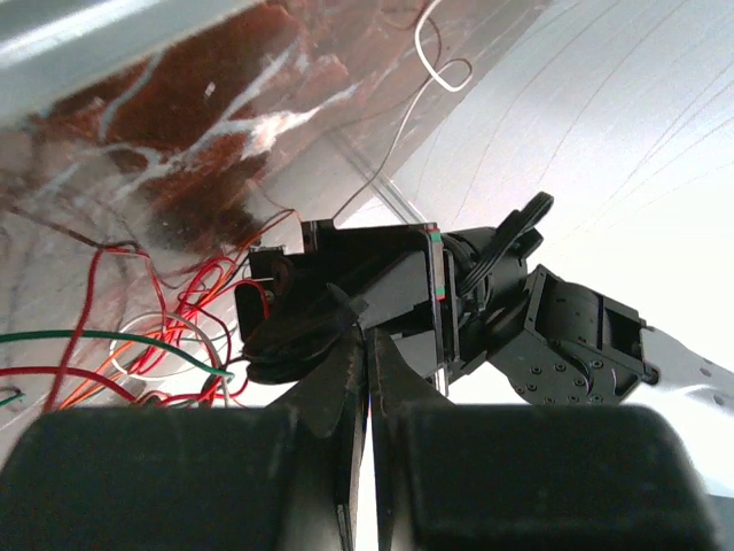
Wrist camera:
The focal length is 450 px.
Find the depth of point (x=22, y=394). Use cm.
Approximately 16.9cm.

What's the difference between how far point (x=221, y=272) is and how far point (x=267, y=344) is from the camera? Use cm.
Approximately 12.6cm.

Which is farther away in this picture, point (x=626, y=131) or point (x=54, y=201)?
Point (x=626, y=131).

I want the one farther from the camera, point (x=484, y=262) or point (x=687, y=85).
Point (x=687, y=85).

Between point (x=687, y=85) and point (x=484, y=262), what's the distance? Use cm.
Approximately 39.0cm.

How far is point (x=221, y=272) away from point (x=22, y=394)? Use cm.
Approximately 11.4cm.

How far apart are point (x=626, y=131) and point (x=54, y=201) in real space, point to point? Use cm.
Approximately 58.2cm.

